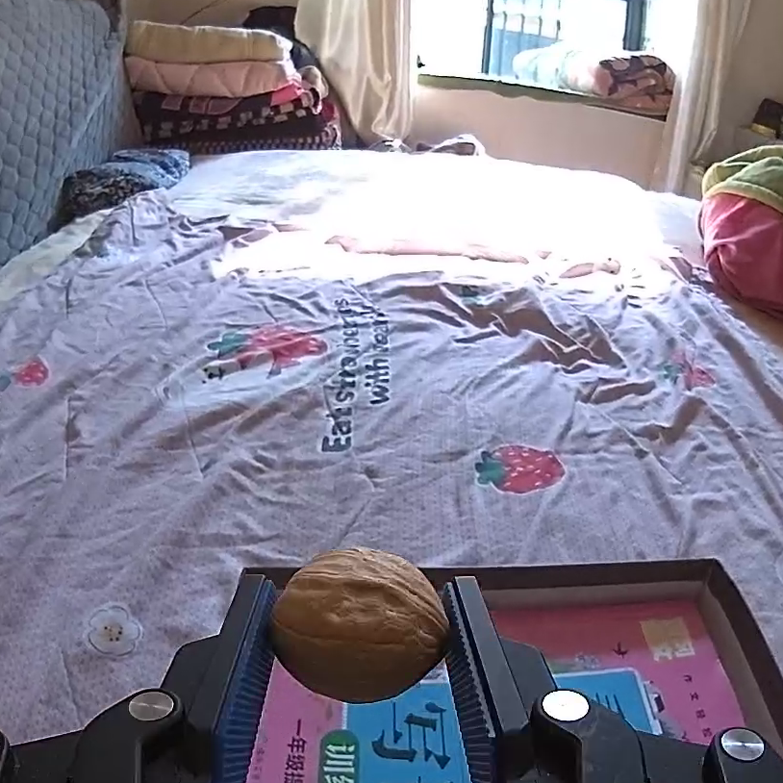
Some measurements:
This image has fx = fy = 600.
Q1. If one sentence says the dark-rimmed tray near x=748, y=627 is not left of centre and another says the dark-rimmed tray near x=748, y=627 is not right of centre, which sentence is correct, the first or the second?
A1. The first.

Q2. Suppose a camera move to centre the dark-rimmed tray near x=748, y=627 is too large. Which side of centre will the dark-rimmed tray near x=748, y=627 end up on, right or left?
A2. Left.

